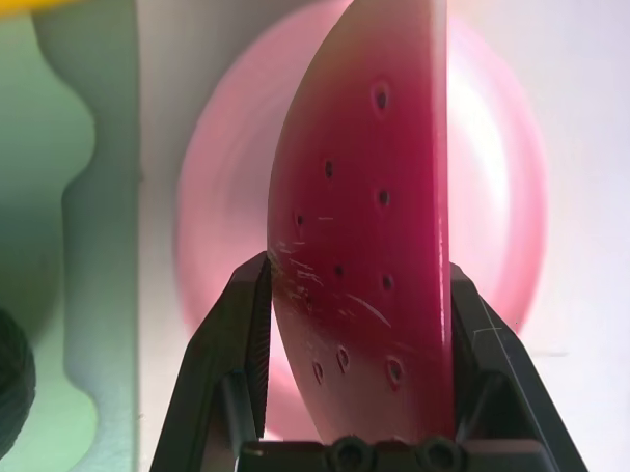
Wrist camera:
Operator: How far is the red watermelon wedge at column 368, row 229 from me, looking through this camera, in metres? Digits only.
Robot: 0.083
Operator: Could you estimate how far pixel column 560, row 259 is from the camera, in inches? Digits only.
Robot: 10.5
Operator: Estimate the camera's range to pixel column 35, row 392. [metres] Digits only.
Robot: 0.140
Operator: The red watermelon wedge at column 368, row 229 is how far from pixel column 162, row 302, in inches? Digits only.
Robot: 4.1
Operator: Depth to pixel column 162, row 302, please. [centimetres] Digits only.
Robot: 15.6
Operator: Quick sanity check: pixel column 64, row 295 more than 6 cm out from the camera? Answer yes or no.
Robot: Yes.
